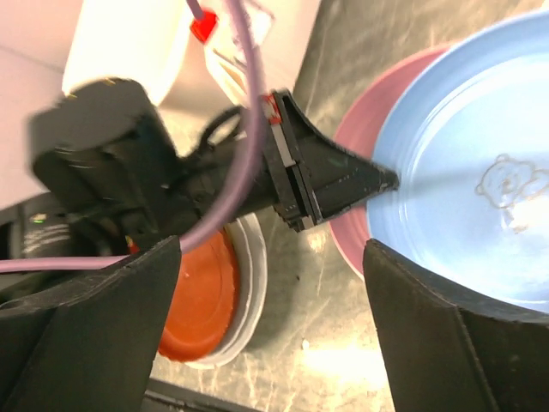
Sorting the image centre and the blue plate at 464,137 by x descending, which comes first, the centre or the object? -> the object
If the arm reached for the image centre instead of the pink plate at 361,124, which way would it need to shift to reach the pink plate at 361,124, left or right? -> right
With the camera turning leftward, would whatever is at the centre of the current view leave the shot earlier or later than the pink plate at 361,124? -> later
